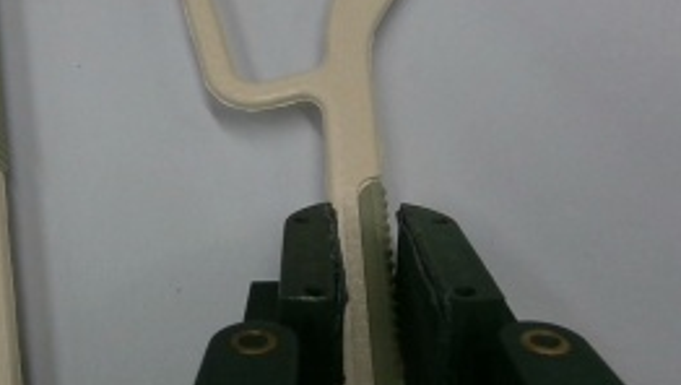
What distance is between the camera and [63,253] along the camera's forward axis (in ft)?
0.370

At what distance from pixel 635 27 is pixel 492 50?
34 millimetres

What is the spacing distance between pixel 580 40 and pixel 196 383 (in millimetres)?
117

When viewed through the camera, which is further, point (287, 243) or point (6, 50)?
point (6, 50)

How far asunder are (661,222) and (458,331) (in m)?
0.066

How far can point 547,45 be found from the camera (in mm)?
133

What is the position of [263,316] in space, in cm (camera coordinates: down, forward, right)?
(1.8, 7.9, -1.1)

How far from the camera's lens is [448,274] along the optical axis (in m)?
0.077

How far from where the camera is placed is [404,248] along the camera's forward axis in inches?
3.52

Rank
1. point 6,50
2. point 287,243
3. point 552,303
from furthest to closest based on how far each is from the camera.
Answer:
point 6,50, point 552,303, point 287,243

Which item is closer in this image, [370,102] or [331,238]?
[331,238]

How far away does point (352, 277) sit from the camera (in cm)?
9.2

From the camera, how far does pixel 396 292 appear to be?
92 millimetres

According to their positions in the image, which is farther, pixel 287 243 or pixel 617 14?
pixel 617 14

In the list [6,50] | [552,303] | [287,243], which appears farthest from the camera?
[6,50]

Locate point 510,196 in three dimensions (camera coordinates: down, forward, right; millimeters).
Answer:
(1, 117, 35)

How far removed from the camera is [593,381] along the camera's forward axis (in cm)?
6.2

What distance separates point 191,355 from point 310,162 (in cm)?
4.3

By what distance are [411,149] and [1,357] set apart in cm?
8.3

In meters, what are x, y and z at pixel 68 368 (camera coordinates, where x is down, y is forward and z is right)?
(0.033, 0.102, -0.051)

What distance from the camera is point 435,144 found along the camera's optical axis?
12.2 cm

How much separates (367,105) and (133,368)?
67 millimetres

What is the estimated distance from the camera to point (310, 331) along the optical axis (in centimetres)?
7.3
